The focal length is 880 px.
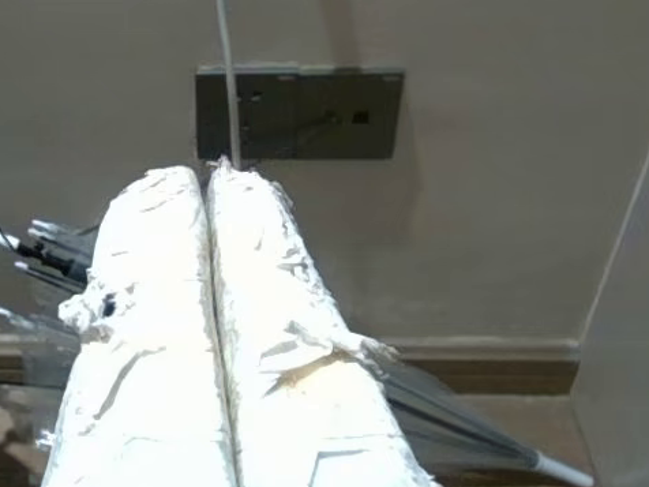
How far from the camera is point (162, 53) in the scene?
2.382 feet

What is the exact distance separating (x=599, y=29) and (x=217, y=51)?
301 millimetres

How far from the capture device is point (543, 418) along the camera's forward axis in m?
1.01

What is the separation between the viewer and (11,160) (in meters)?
0.78

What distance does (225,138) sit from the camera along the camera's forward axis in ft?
2.59

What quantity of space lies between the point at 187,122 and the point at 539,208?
0.34 meters

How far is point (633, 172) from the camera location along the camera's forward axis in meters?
0.86

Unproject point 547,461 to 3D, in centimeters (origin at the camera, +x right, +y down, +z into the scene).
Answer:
(21.2, 21.7, 93.9)

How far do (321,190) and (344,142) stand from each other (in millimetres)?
59

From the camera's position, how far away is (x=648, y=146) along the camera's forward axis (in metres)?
0.84

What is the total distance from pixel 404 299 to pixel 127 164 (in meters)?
0.32

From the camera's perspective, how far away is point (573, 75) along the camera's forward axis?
2.571 ft

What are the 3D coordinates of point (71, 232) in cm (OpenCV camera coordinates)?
(-23.5, -1.0, 79.1)

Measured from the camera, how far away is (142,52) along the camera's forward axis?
724mm

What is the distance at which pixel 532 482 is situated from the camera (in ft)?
3.09

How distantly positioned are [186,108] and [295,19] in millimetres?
122

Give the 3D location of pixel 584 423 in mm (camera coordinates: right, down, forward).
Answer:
(259, 187, 990)
